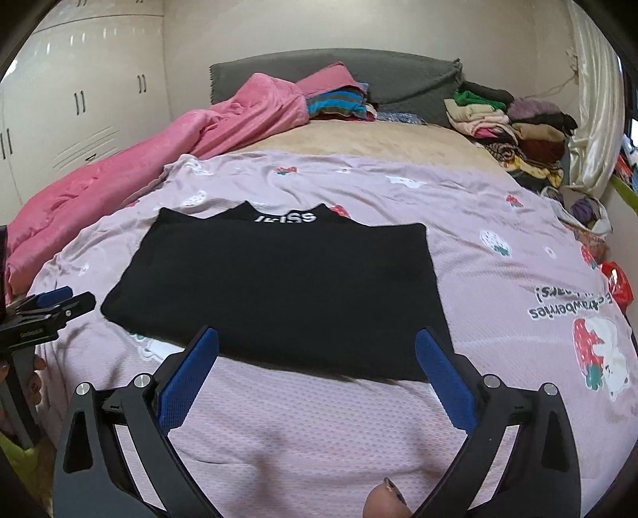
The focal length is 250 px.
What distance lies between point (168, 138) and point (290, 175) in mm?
501

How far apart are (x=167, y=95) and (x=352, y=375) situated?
3.170 metres

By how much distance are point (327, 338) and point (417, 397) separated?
0.097 metres

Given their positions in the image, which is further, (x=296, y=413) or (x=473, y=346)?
(x=473, y=346)

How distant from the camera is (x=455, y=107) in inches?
50.76

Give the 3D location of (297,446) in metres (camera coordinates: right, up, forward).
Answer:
(-0.014, -0.135, 0.141)

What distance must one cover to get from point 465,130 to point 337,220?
1.492m

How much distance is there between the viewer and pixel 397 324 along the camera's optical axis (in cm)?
22.2

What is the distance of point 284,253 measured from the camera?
0.990 ft

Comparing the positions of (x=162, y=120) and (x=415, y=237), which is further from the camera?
(x=162, y=120)

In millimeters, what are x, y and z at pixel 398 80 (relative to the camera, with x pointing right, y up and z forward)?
(631, 1397, 1427)

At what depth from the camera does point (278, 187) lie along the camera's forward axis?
50.2cm

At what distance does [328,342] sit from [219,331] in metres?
0.106

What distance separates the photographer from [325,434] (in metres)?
0.149

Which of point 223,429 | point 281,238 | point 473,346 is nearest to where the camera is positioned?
point 223,429

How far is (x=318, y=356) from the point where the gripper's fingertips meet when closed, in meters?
0.086

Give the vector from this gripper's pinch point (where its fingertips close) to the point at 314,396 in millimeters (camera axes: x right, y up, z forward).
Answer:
(-3, -73, 48)

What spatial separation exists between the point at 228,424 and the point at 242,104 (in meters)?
1.447

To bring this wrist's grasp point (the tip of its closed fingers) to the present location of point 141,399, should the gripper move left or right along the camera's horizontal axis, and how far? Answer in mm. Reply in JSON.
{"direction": "left", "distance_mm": 56}

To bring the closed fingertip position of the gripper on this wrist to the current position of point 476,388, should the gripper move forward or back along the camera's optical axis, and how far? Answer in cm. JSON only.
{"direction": "back", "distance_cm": 6.9}

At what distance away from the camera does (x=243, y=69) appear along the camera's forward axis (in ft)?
5.195

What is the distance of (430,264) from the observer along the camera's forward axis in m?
0.272

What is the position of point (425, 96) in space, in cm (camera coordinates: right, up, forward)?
(84.2, 127.5, 143.7)

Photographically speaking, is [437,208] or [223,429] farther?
[437,208]

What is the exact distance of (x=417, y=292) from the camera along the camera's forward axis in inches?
9.81

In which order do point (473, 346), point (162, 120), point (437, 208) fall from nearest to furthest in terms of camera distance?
point (473, 346) < point (437, 208) < point (162, 120)

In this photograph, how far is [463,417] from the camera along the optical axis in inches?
2.26
